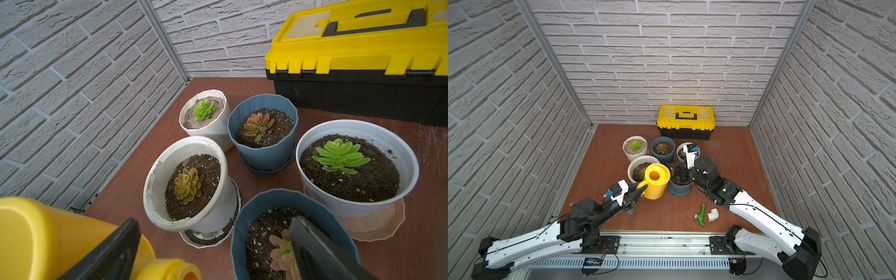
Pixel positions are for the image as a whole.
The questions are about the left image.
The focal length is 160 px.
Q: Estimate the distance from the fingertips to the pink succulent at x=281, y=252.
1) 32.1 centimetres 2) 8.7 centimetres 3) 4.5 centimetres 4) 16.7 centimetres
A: 4
